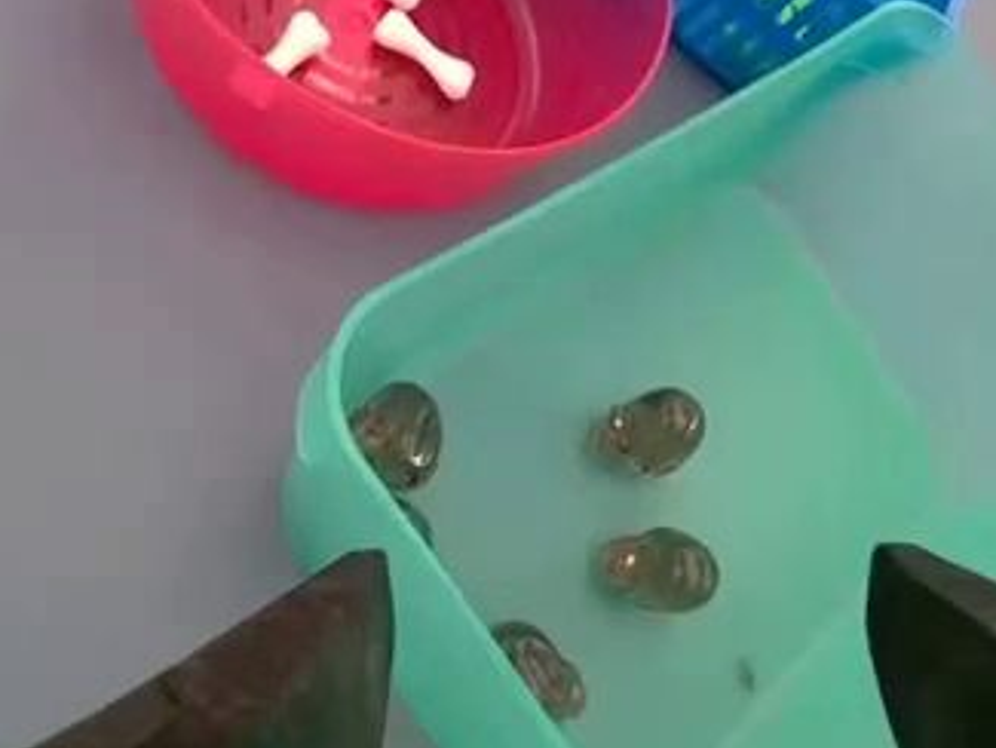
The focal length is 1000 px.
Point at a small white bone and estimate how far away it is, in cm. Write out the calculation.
Position in the image: (396, 32)
Edge pixels: (380, 20), (471, 88)
Apparent size = sqrt((471 - 380)^2 + (88 - 20)^2) = 114 px
Physical size ≈ 2.5 cm
Depth = focal length * physical size / apparent size = 1000 * 2.5 / 114 = 21.9 cm
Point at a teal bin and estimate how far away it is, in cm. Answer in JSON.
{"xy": [825, 262], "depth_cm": 28.1}
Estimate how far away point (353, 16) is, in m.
0.229
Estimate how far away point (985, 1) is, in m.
0.363
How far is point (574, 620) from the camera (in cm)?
21.8
